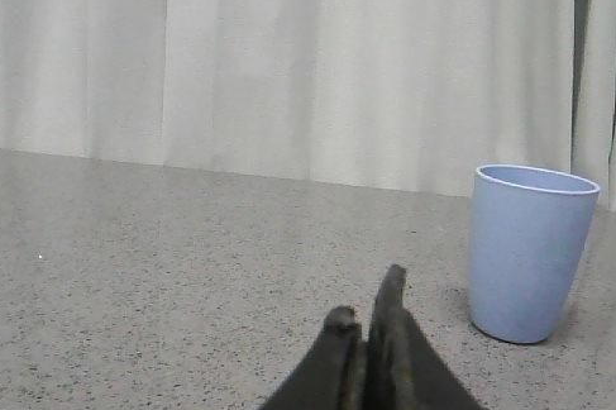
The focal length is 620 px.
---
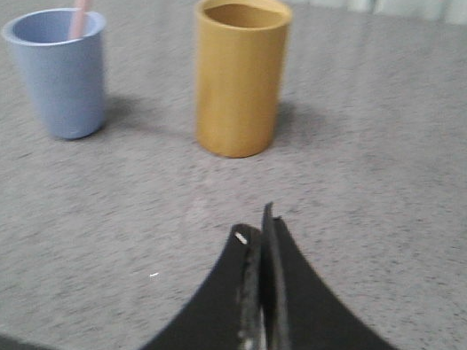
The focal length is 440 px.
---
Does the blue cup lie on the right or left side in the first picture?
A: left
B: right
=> B
